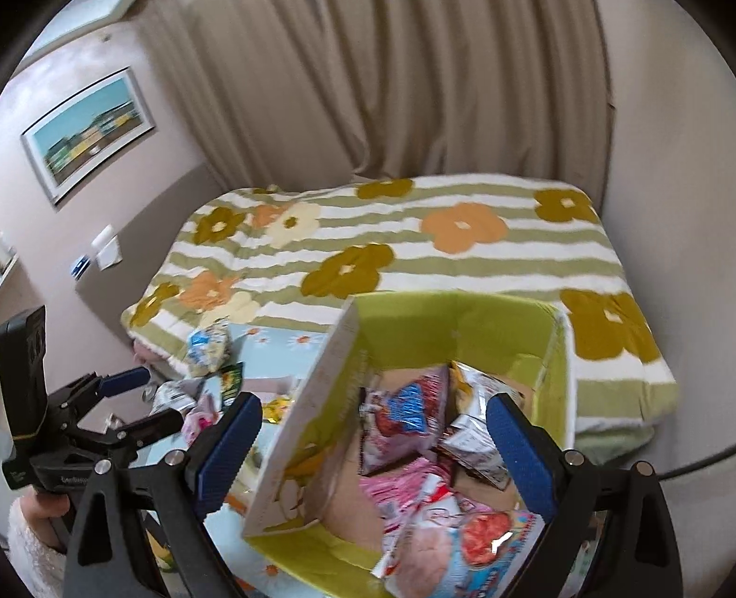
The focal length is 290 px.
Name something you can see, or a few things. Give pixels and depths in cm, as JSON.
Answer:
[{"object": "silver foil chip bag", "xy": [472, 423], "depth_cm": 24.0}, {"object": "green-lined cardboard box", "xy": [455, 325], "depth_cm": 35.0}]

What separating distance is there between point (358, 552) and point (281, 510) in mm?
99

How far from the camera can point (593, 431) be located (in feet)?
1.261

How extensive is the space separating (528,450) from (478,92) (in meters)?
1.359

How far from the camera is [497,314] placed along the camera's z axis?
12.55 inches

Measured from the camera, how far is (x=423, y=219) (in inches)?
40.07

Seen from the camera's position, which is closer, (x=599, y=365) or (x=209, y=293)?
(x=599, y=365)

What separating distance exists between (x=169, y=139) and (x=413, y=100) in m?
1.462

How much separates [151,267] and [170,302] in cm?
47.4

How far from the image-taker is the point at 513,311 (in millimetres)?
306

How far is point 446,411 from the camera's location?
277 mm

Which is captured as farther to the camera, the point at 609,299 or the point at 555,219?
the point at 555,219

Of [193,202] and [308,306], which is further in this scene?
[193,202]

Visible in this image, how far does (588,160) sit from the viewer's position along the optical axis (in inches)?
35.73

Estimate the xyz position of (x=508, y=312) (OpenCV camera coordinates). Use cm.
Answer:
(16.4, 1.4, 31.1)

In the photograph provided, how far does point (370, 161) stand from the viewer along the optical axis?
4.420ft

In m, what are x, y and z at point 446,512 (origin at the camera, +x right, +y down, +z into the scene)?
(0.059, 0.159, 0.167)

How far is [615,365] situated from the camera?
15.68 inches
